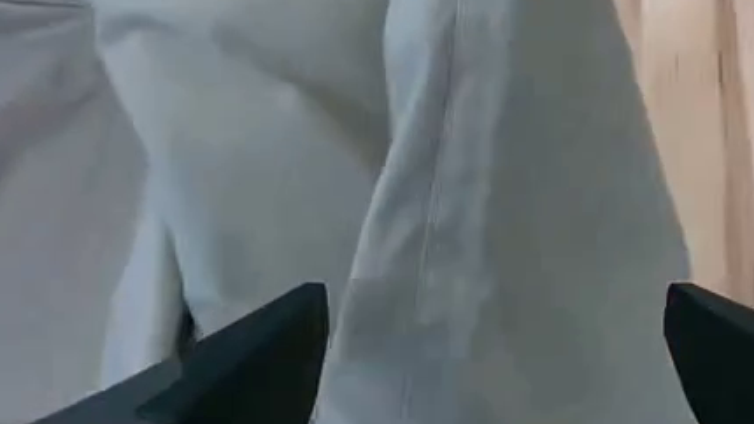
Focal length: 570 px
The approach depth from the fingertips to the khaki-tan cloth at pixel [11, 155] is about thirteen centimetres.
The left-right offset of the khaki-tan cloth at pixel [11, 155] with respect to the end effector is nineteen centimetres to the left.
